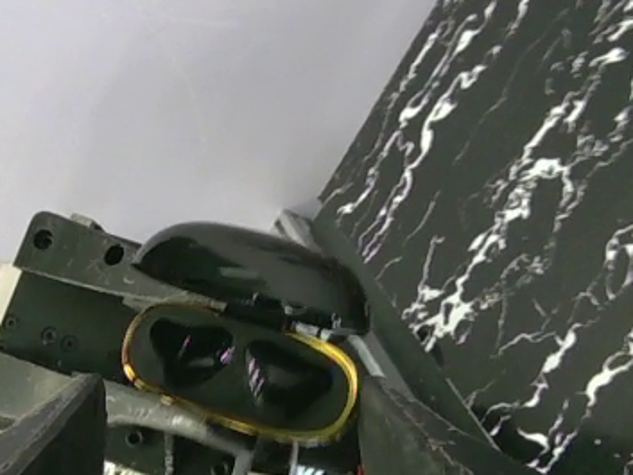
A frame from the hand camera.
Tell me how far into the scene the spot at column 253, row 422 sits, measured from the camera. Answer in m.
0.150 m.

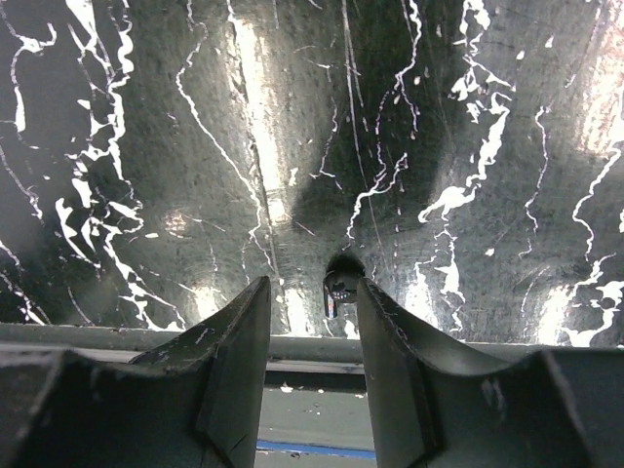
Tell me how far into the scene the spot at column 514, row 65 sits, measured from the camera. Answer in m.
0.120 m.

